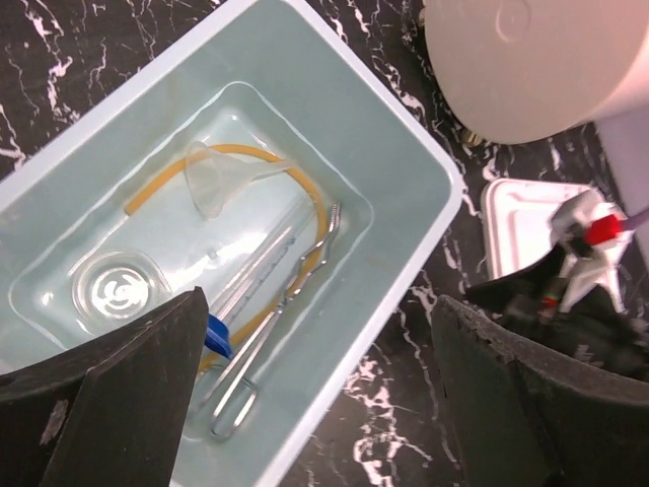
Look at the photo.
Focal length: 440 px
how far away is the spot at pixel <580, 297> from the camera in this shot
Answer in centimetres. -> Roughly 32.6 centimetres from the viewpoint.
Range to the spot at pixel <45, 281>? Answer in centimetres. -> Roughly 32.7 centimetres.
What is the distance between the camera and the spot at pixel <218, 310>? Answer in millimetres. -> About 382 millimetres from the camera.
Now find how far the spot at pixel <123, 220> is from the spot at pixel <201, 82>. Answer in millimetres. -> About 134 millimetres.
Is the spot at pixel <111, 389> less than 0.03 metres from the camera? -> No.
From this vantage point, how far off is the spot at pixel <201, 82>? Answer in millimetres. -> Its depth is about 318 millimetres.
